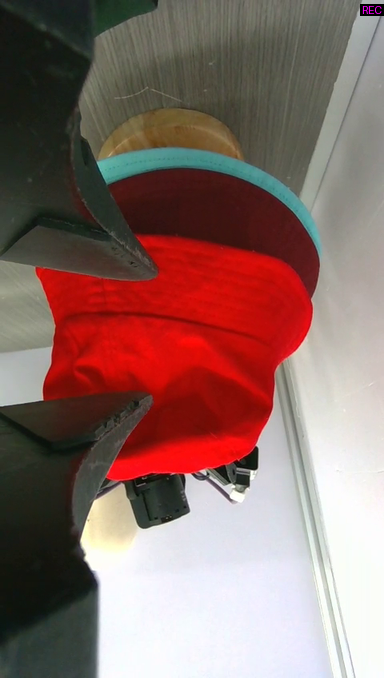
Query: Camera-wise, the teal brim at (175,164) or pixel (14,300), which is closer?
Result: teal brim at (175,164)
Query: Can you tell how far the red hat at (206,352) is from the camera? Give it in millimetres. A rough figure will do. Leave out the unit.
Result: 222
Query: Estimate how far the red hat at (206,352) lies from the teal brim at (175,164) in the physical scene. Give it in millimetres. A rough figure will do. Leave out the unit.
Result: 126
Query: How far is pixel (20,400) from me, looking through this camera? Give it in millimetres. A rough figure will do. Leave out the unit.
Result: 821
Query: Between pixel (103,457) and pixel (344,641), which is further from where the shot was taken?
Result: pixel (344,641)
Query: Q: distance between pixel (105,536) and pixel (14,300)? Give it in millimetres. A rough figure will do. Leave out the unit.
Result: 427
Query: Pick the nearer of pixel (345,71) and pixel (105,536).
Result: pixel (345,71)
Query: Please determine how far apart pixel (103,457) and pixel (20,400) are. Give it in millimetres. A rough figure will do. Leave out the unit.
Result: 836
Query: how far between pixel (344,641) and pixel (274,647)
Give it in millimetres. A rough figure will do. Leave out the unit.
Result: 125
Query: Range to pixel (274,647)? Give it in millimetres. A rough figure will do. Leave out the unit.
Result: 636
